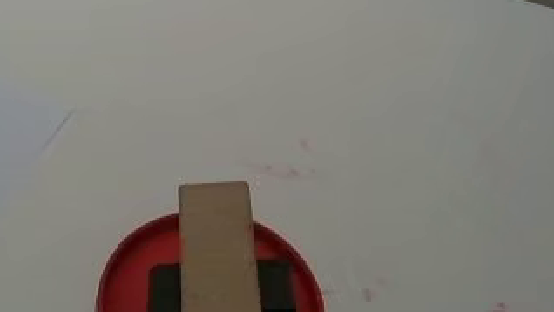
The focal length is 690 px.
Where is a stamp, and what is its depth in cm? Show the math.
Pixel: (220, 290)
Edges: (181, 294), (258, 290)
Apparent size = √((258 - 181)² + (294 - 290)²) = 77 px
Actual size ≈ 1.8 cm
Depth = focal length × actual size / apparent size = 690 × 1.8 / 77 = 16.1 cm
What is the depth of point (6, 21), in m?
0.311
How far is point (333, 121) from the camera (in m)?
0.296
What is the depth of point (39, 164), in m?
0.253
